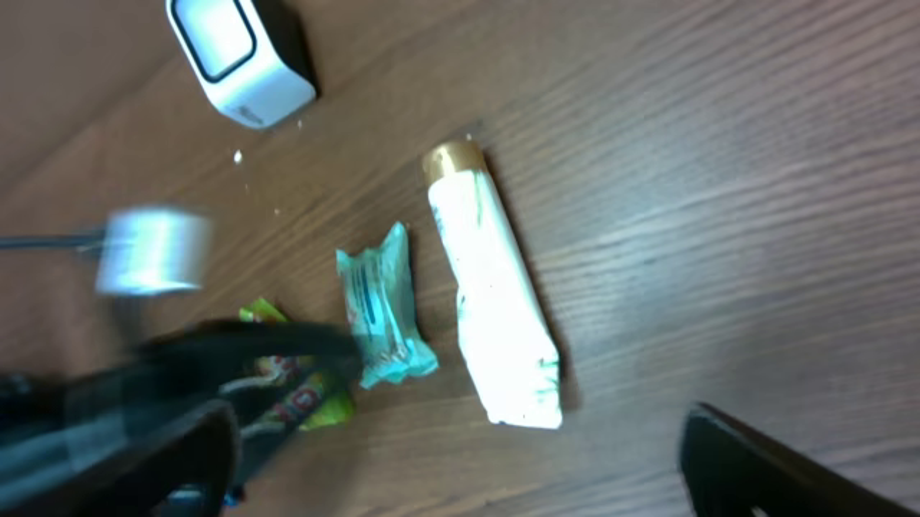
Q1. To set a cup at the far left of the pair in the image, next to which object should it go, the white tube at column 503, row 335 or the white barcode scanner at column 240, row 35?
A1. the white barcode scanner

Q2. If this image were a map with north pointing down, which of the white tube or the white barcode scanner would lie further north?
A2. the white tube

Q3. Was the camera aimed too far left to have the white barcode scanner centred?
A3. no

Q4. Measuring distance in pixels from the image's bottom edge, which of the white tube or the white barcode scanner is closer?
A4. the white tube

